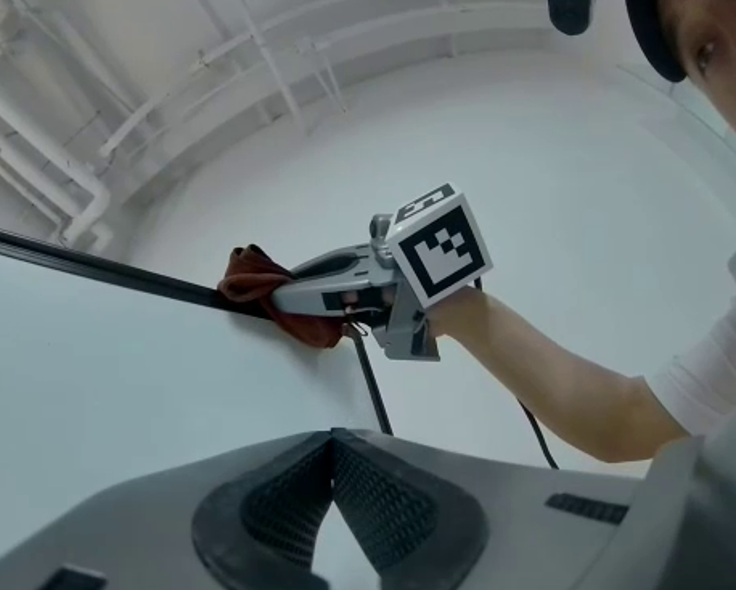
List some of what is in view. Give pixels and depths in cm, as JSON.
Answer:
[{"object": "cloth", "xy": [259, 288], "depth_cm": 21.8}]

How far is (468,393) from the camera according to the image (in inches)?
19.07

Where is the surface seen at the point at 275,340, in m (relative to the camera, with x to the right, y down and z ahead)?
(-0.095, 0.047, 0.235)

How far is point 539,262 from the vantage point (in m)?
0.588

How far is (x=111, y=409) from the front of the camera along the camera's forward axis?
0.089 m

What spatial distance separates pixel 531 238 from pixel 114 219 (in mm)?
2361

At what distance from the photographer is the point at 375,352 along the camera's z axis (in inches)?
22.29

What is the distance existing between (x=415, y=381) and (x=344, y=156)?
37.55 inches

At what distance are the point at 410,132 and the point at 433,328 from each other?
106.2 centimetres

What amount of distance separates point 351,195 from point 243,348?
0.781 m

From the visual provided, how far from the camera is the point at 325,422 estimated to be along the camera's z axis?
22.6 centimetres

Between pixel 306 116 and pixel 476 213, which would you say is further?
pixel 306 116

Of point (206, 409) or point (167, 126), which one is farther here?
point (167, 126)

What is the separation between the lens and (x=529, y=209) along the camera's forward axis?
0.669m

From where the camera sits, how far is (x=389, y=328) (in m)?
0.208

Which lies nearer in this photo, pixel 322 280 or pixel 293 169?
pixel 322 280

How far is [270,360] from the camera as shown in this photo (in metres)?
0.216

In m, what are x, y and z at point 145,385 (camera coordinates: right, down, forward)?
(-0.149, 0.061, 0.116)
